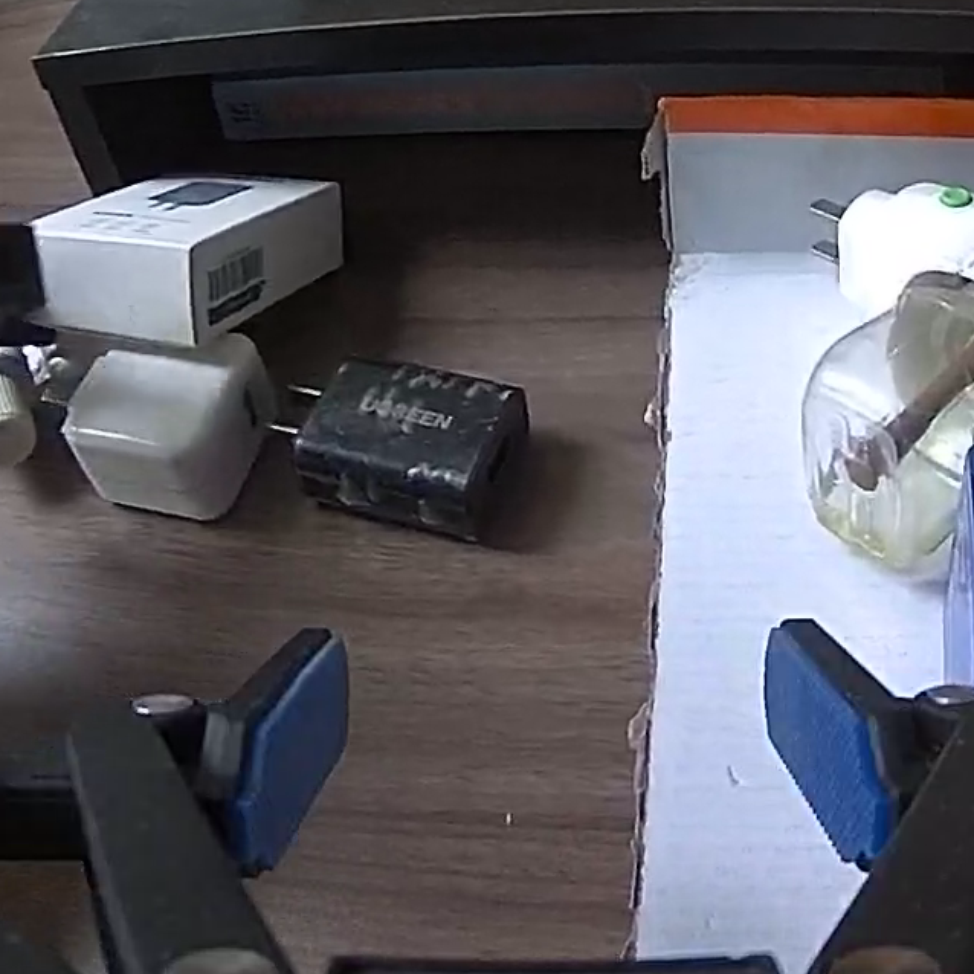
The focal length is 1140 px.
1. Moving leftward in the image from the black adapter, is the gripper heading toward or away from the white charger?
toward
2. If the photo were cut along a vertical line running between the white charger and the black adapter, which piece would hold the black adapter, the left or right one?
right
